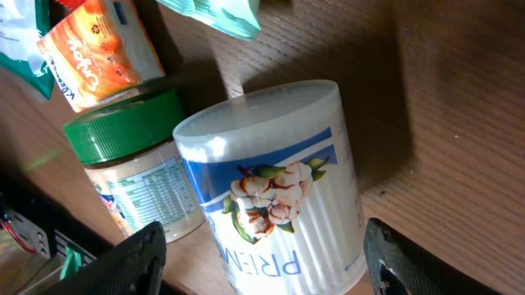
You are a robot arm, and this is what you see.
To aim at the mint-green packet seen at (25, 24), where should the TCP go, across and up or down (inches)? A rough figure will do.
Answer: 6 inches to the left and 3 inches up.
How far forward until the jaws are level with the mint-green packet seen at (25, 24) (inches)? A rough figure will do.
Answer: Around 5 inches.
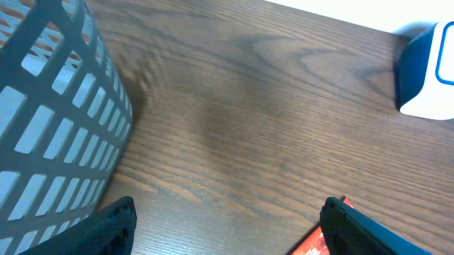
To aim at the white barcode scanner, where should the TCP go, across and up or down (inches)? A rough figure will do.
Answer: 11 inches to the right and 0 inches up.
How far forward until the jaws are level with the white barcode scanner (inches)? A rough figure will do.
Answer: Around 10 inches.
